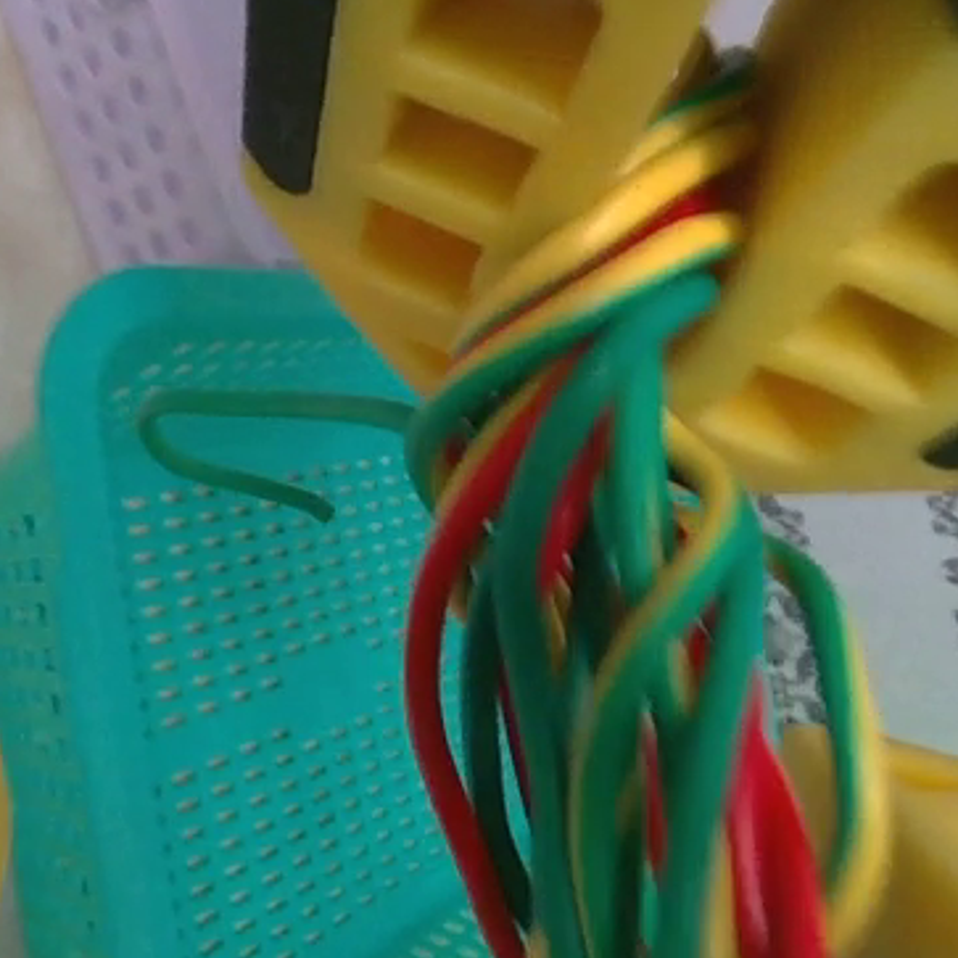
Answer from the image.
Tell me the along-axis distance from the gripper's tips to the teal basket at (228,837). Report lengths in cm. Number only.
17.5

The gripper must shift which way to line up with the teal basket, left or right?
left

